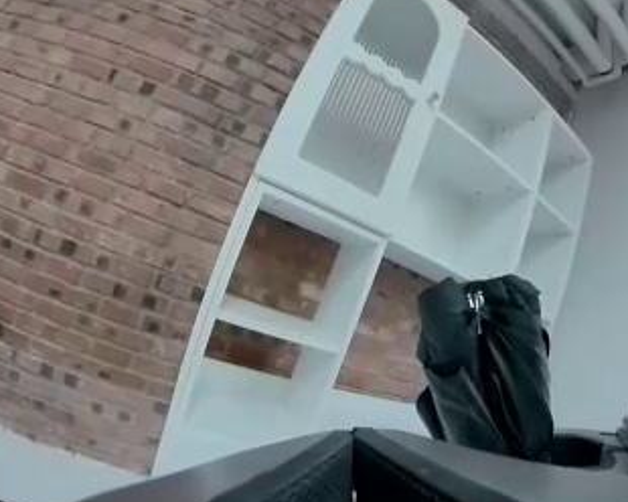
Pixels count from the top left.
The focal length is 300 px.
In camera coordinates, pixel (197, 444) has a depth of 48 cm.
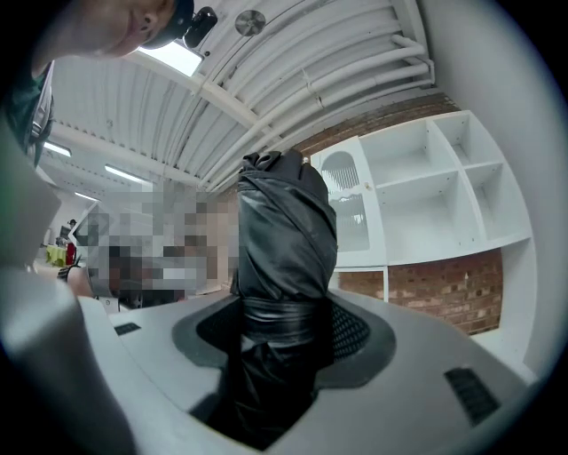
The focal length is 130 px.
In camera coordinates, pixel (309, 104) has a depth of 96 cm.
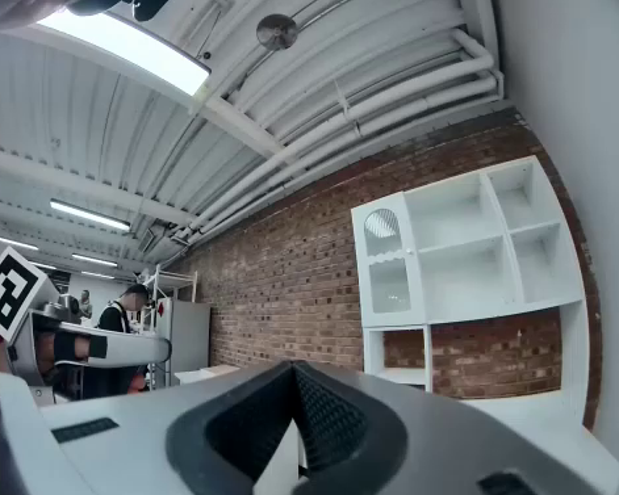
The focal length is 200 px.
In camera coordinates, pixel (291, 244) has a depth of 173 cm.
